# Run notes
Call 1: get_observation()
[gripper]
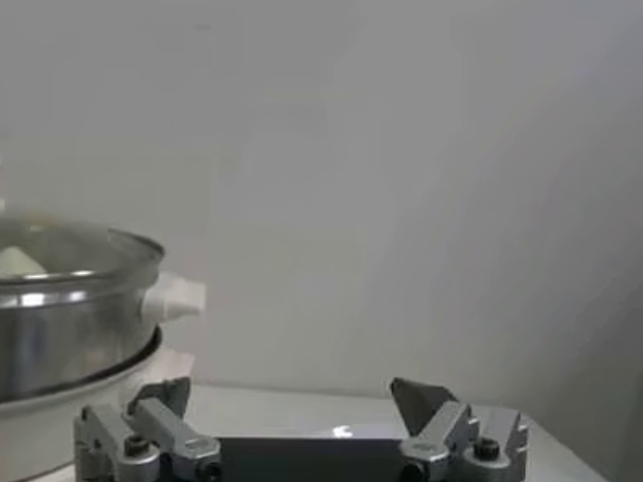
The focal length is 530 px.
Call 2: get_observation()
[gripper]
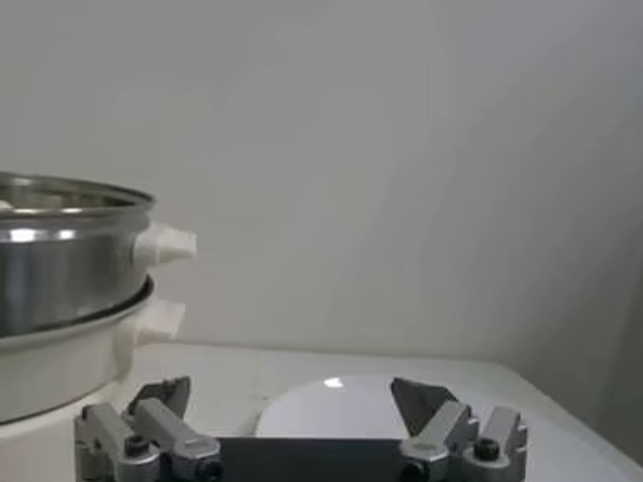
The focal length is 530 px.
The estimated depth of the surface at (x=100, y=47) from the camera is 62.9 cm.
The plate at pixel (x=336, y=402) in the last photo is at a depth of 55.0 cm.
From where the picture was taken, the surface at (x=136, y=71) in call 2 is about 64.2 cm away.
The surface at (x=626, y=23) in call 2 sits 76.4 cm from the camera.
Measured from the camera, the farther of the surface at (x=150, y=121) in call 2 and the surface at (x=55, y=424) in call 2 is the surface at (x=150, y=121) in call 2.
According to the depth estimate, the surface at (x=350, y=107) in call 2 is 70.6 cm from the camera.
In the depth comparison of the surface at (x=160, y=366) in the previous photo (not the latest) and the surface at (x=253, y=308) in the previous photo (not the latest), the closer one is the surface at (x=160, y=366) in the previous photo (not the latest).
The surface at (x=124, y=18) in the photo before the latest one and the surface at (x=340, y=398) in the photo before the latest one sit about 56.6 cm from each other.
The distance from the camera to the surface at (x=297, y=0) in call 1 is 66.7 cm.
